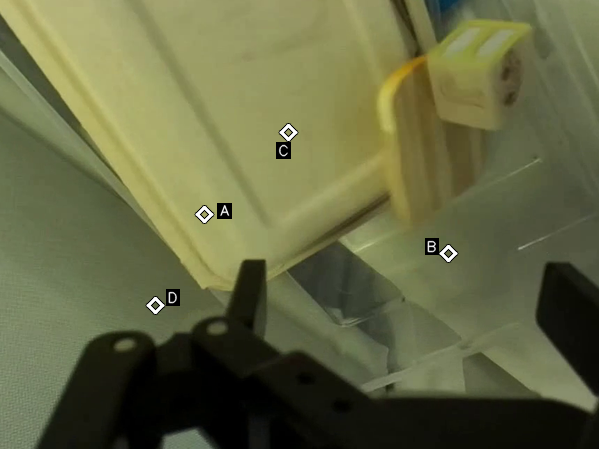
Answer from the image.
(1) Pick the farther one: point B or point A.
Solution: Seen from the camera, of point B and point A the further one is point B.
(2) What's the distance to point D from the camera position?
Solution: Relative to the camera, point D sits at a depth of 14.0 inches.
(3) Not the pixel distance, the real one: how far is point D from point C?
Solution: A straight line from point D to point C would be 7.8 inches long.
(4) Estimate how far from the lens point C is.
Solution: Relative to the camera, point C sits at a depth of 8.3 inches.
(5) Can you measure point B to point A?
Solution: The distance separating point B and point A is roughly 7.9 inches.
